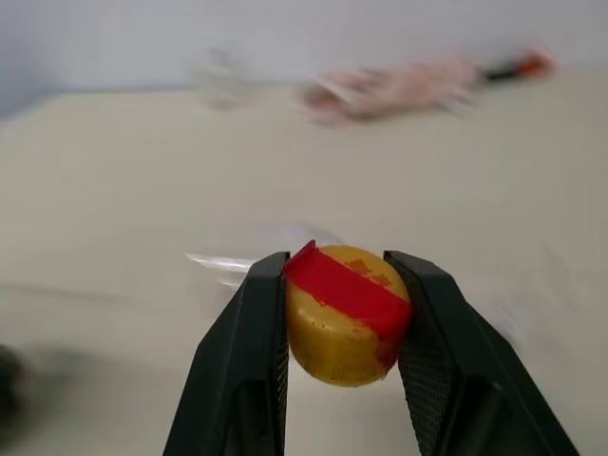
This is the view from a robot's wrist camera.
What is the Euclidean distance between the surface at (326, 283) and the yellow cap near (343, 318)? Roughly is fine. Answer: 9 mm
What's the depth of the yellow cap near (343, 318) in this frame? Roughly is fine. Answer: 70 mm
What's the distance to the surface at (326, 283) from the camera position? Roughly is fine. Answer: 77 mm
